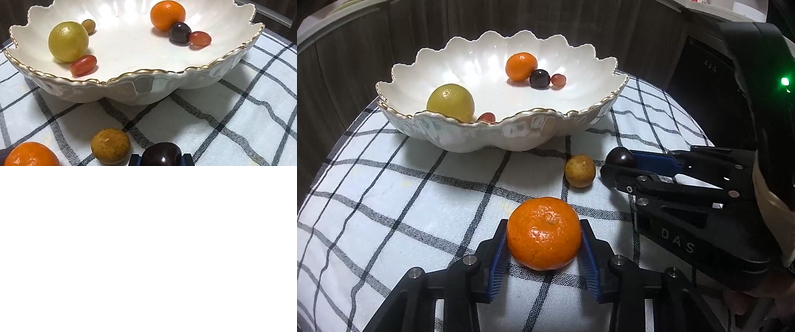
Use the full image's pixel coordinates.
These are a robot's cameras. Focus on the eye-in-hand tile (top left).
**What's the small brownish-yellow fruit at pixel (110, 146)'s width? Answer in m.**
0.026 m

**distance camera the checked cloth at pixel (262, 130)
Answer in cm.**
14.6 cm

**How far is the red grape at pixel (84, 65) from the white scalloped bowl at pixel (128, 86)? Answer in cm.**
10.0 cm

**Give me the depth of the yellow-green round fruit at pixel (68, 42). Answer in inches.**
6.5 in

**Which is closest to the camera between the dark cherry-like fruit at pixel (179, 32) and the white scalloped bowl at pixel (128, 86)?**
the white scalloped bowl

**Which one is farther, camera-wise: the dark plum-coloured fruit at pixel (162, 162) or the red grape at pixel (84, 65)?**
the red grape

